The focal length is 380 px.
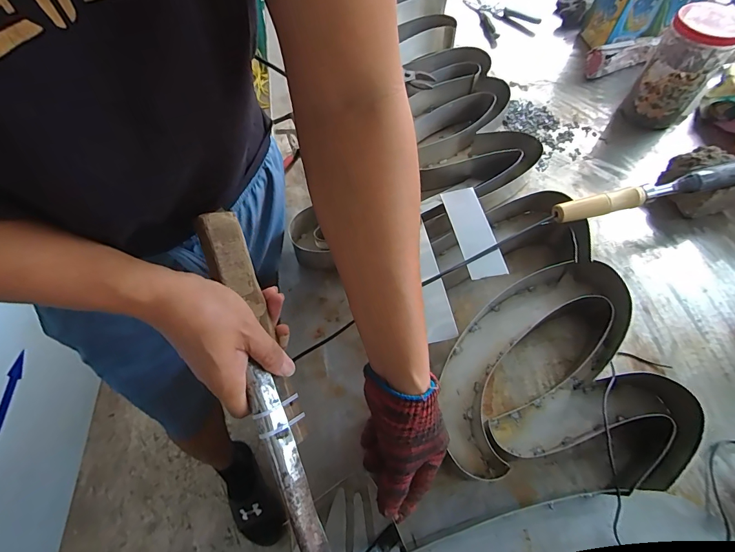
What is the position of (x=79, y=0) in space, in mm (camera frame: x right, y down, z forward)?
(-128, -122, 168)

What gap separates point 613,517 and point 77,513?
1.318 meters

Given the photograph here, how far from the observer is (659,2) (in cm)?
72.6

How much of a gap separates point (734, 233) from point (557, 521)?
1.726 ft

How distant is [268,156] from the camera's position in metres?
0.479

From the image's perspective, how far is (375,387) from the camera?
35.1 cm

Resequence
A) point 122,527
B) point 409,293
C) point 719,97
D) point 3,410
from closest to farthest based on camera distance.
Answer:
point 409,293
point 719,97
point 3,410
point 122,527

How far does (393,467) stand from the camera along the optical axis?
344mm

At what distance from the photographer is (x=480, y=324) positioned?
0.515 metres

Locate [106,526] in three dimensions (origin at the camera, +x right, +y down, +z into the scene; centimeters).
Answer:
(-72.3, 69.3, 104.7)

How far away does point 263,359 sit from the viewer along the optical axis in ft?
1.061

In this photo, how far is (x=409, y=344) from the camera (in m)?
0.326

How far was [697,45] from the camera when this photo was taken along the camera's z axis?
0.596m

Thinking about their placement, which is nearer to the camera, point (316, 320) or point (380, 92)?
point (380, 92)

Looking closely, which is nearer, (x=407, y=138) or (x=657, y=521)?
(x=407, y=138)

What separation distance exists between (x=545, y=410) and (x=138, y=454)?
3.878 feet

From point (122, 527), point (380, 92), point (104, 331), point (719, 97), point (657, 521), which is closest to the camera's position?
point (380, 92)

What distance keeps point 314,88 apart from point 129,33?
0.360ft

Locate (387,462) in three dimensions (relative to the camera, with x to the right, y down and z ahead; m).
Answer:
(0.018, 0.171, 0.347)

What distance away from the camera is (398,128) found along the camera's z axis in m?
0.277

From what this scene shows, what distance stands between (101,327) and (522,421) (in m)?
0.519

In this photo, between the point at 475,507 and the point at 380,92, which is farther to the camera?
the point at 475,507

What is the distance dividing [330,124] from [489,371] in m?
0.363
